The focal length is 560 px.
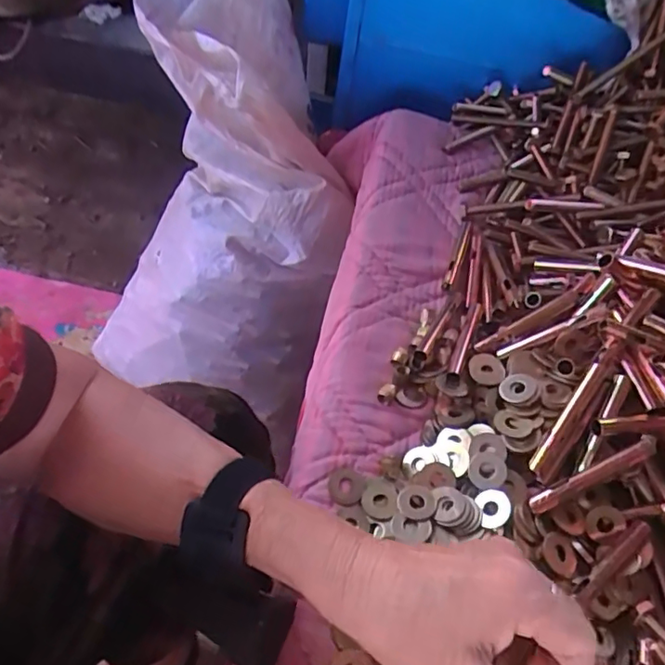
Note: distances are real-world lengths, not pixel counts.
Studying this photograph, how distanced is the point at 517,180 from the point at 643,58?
0.510 ft

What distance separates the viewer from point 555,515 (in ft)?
1.169

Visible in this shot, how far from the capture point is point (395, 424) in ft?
1.331

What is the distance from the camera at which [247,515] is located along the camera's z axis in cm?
28.2

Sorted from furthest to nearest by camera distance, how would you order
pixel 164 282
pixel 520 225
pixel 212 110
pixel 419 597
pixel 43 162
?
pixel 43 162 > pixel 164 282 > pixel 212 110 > pixel 520 225 > pixel 419 597

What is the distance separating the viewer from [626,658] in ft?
1.106

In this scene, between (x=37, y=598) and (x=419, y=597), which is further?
(x=37, y=598)

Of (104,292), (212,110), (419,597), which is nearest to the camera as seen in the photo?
(419,597)

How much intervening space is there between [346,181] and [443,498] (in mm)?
433

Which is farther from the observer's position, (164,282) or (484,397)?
(164,282)

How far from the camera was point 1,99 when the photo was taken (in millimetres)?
1520

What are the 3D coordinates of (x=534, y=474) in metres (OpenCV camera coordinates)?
(0.132, 0.093, 0.366)

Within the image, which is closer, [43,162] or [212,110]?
[212,110]

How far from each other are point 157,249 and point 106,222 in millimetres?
569

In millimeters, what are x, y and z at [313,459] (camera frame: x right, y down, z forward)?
(-13, 88, 387)

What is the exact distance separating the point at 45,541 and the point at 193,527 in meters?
0.136

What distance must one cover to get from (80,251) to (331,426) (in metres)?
0.964

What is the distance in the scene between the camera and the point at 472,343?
44.3cm

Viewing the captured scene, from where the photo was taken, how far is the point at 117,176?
138.3 centimetres

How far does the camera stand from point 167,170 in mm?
1404

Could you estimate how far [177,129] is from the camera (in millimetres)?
1246

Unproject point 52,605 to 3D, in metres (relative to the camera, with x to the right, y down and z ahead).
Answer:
(-0.182, 0.177, 0.364)

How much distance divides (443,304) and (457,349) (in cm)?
5.7
